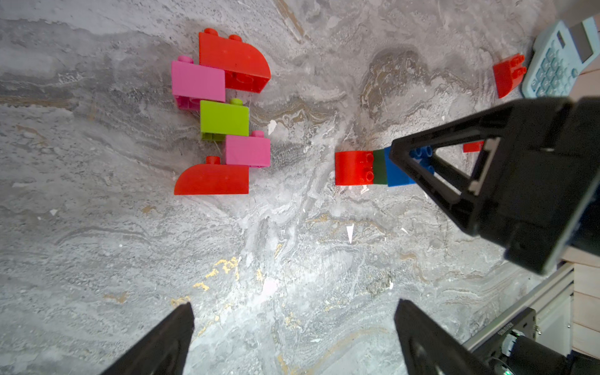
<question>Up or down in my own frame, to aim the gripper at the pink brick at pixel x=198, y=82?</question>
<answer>Up</answer>
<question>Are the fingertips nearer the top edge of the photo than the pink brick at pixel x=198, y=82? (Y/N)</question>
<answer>N</answer>
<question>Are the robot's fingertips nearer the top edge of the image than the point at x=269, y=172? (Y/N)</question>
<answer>N</answer>
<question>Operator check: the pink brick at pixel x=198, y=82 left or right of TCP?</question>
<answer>Left</answer>
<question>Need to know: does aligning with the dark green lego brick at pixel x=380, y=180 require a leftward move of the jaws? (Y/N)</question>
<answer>N</answer>
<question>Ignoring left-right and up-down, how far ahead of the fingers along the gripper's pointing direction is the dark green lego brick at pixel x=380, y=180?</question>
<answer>12.4 centimeters</answer>
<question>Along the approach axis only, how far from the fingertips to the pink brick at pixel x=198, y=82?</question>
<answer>9.2 centimeters</answer>
